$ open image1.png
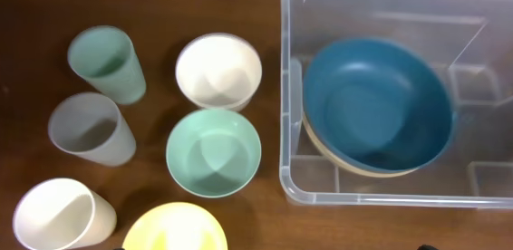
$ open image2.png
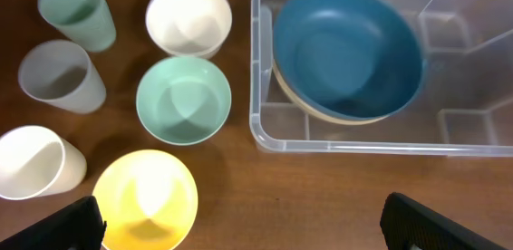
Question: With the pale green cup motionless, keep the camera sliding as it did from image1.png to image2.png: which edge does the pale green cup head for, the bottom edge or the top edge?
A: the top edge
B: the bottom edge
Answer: A

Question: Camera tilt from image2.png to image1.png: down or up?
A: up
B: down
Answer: A

